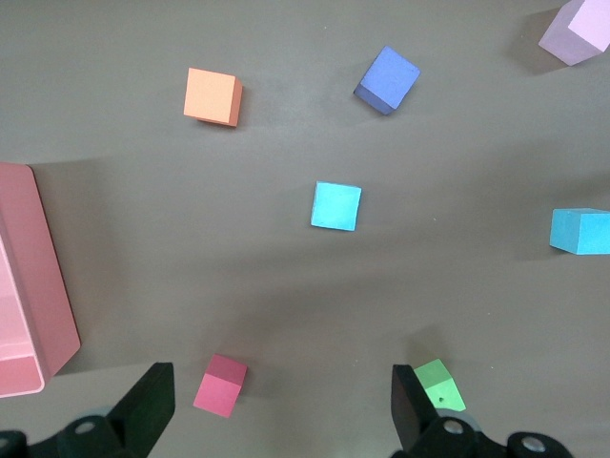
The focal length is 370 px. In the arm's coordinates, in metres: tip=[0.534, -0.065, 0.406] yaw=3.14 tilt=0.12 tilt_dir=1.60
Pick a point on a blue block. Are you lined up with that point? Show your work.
Blue block: pixel (391, 76)
Going straight down, the gripper lands at: (300, 218)
Error right in the image ≈ 0.124 m
Error up in the image ≈ 0.192 m
Image right, in the arm's axes = (cos(yaw), sin(yaw)) = (cos(3.14), sin(3.14)) = (-1.000, 0.002)
Image up, in the arm's axes = (-sin(yaw), cos(yaw)) = (-0.002, -1.000)
Move = error right * image right + error up * image up = 0.124 * (-1.000, 0.002) + 0.192 * (-0.002, -1.000) = (-0.124, -0.192) m
New position = tip + move = (0.534, -0.065) + (-0.124, -0.192) = (0.410, -0.257) m
Length of the move = sqrt((-0.124)^2 + (-0.192)^2) = 0.229 m
Lined up (within 0.02 m)? 0.229 >= 0.02, so no
